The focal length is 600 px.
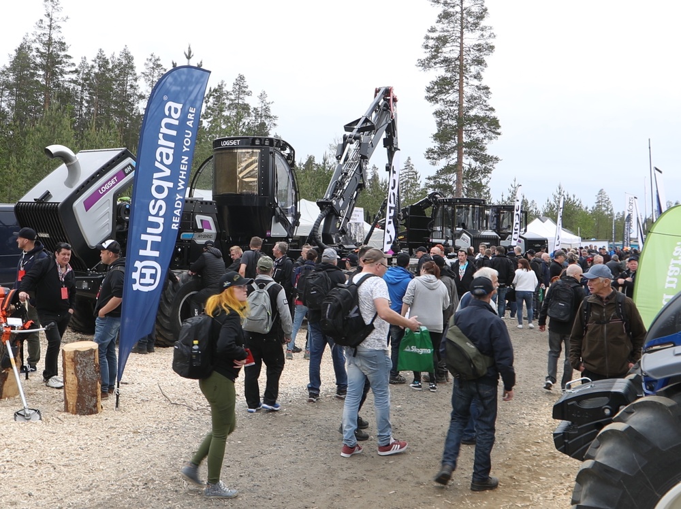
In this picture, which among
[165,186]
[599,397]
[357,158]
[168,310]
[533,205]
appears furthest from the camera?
[533,205]

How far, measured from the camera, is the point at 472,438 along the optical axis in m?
6.15

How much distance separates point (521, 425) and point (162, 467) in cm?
396

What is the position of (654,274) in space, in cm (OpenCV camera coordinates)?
(275, 18, 529)

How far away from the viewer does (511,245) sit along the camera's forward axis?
2298 centimetres

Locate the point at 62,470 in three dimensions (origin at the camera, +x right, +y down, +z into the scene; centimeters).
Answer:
(-234, 182, 506)

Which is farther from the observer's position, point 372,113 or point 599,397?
point 372,113

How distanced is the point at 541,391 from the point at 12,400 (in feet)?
22.2

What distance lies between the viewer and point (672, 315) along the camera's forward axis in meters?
3.20

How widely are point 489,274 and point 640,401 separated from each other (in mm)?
2502

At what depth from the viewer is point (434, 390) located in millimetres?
8172

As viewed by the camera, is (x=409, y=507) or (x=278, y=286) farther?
(x=278, y=286)

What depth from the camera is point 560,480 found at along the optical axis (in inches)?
208

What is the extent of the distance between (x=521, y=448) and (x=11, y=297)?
6106 millimetres

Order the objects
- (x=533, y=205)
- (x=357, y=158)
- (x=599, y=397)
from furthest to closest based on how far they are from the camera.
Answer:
(x=533, y=205)
(x=357, y=158)
(x=599, y=397)

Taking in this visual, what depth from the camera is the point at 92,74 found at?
1679 inches

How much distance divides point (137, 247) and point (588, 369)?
4755 millimetres

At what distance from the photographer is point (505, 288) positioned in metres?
14.1

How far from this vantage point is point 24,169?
24.6 metres

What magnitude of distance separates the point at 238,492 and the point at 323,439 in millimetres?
1508

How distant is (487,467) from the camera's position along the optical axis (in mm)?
4922

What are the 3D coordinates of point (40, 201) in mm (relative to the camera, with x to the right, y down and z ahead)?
(-4784, -842, 9609)

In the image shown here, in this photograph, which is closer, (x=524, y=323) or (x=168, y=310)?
(x=168, y=310)
